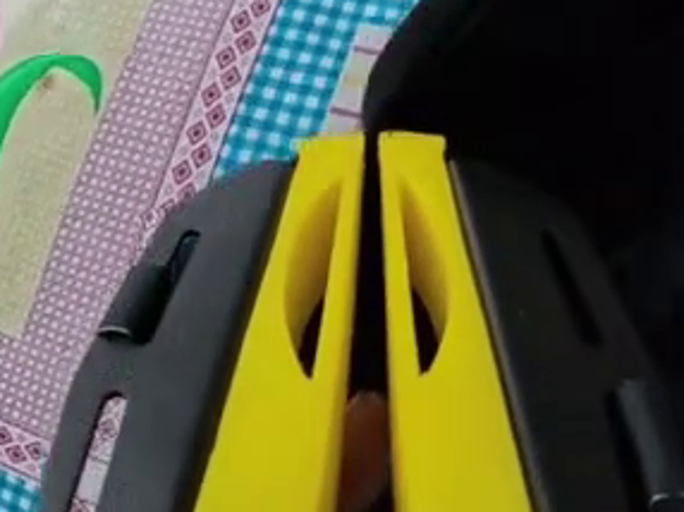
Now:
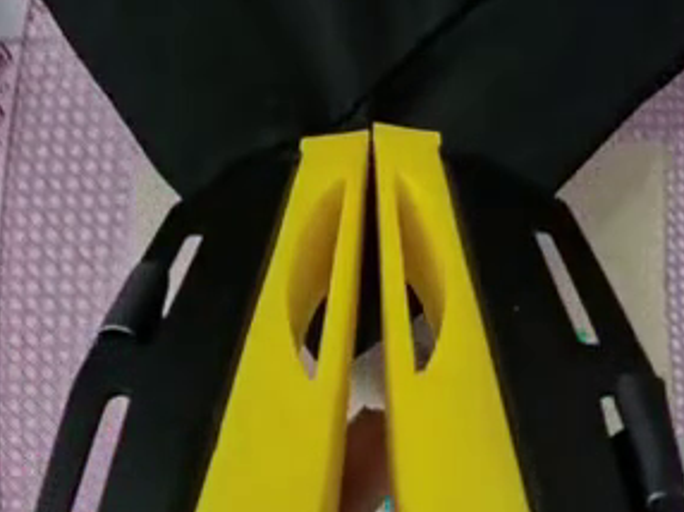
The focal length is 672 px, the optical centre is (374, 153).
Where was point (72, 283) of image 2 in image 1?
out of view
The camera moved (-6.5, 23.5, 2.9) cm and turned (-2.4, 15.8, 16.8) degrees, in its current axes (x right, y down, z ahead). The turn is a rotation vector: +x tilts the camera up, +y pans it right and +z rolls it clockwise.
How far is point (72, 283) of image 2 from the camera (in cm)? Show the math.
In image 1: out of view, so can't triangulate
Depth ≈ 19.1 cm
